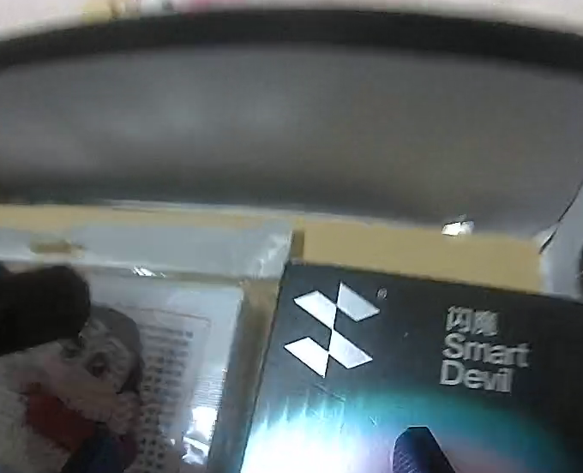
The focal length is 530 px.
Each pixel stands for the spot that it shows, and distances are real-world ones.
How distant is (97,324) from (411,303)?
0.339 feet

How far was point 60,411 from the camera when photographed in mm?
158

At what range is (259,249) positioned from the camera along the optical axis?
0.586 ft

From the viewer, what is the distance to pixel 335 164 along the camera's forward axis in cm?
18.4

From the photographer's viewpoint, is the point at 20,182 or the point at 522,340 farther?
the point at 20,182

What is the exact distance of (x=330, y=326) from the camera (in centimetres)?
15.5

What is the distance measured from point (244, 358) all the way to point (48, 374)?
70 mm

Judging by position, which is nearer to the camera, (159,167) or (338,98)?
(338,98)

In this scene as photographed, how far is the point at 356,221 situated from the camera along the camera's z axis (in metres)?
0.21

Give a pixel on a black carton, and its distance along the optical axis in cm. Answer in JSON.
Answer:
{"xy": [401, 397], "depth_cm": 14.3}

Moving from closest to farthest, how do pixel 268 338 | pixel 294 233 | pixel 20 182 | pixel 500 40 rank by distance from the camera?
pixel 500 40 < pixel 268 338 < pixel 294 233 < pixel 20 182

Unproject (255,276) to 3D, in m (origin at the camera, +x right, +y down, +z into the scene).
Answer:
(-0.012, 0.013, 0.171)

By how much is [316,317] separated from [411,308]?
0.094 feet

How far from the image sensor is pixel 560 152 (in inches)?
6.04

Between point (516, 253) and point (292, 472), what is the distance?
107mm

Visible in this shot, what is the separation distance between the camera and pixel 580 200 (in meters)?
0.16

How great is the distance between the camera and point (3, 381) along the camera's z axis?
16.5 cm

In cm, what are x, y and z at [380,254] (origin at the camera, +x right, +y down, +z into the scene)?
(3.1, 0.6, 18.1)
